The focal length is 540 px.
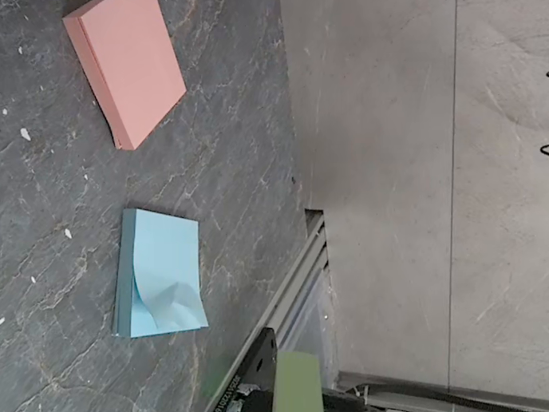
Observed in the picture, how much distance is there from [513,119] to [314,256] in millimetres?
289

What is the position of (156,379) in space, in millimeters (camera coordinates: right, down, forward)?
(-85, 118, 387)

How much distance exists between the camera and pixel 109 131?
33.7 cm

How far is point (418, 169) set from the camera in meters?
0.67

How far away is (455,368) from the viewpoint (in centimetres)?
77.2

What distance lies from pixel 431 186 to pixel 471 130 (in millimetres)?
83

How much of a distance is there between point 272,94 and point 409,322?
1.271 feet

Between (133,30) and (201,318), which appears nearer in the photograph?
(133,30)

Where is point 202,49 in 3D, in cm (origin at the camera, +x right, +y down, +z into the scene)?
(-5.6, -11.4, 43.6)

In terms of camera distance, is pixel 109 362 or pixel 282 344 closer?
pixel 109 362

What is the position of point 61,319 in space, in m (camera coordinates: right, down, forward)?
(-0.118, 0.060, 0.302)

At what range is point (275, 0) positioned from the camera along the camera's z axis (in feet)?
1.87

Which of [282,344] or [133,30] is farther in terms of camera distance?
[282,344]

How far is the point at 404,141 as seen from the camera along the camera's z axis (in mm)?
662

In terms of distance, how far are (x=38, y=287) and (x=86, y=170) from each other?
0.225ft

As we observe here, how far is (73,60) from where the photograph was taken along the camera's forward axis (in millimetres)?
308

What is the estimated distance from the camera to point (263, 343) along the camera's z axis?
1.792 ft

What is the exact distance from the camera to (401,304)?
2.494 ft

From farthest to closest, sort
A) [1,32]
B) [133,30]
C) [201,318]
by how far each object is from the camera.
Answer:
[201,318], [133,30], [1,32]

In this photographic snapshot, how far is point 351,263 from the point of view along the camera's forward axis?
2.508 feet

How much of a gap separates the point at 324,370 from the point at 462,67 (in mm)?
439

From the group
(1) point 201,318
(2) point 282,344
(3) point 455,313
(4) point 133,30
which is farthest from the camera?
(3) point 455,313

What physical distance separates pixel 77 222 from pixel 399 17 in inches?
17.32
